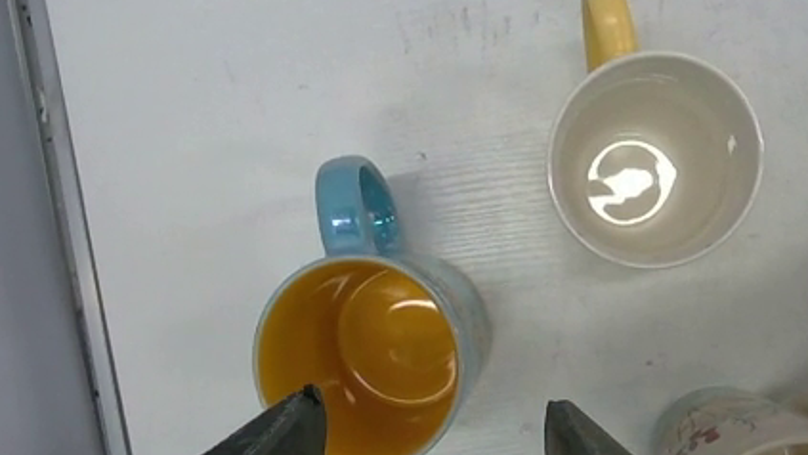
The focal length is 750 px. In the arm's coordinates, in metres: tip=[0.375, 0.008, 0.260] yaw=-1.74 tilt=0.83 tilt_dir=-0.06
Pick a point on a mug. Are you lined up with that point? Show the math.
Mug: at (379, 324)
Spot straight below the gripper: (509, 333)
Gap right in the image ≈ -0.068 m
Gap up in the image ≈ 0.004 m
Image right, in the arm's axes = (cos(yaw), sin(yaw)) = (cos(-1.74), sin(-1.74)) = (-0.168, -0.986)
Image up, in the arm's axes = (-sin(yaw), cos(yaw)) = (0.986, -0.168)
Move = gap right × image right + gap up × image up = -0.068 × (-0.168, -0.986) + 0.004 × (0.986, -0.168) = (0.015, 0.066) m
Goal = tip + move = (0.375, 0.008) + (0.015, 0.066) = (0.390, 0.074) m
Distance to move = √(0.015² + 0.066²) = 0.068 m
Lined up (within 0.02 m)? 0.068 ≥ 0.02, so no
